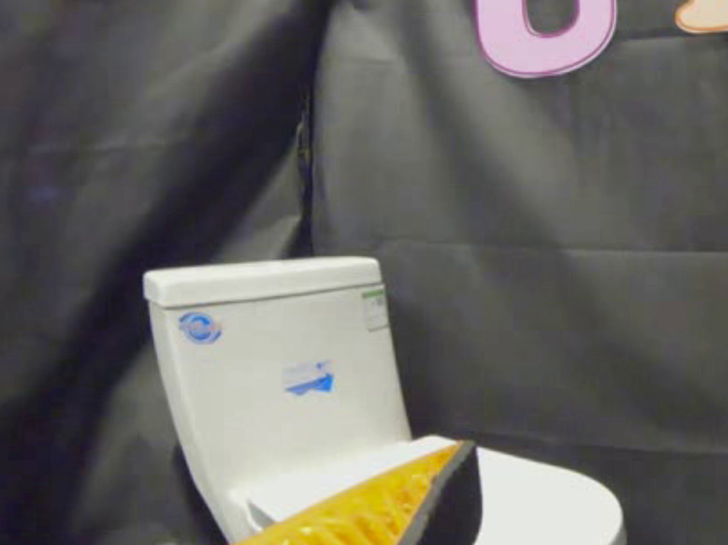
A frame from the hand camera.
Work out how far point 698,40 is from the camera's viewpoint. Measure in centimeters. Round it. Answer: 68 centimeters
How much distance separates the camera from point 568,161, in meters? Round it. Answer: 0.86 meters
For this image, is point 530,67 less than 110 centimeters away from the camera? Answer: Yes
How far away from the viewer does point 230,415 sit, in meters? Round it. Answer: 0.74 meters
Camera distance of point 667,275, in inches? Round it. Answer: 31 inches
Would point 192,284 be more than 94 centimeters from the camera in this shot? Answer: No
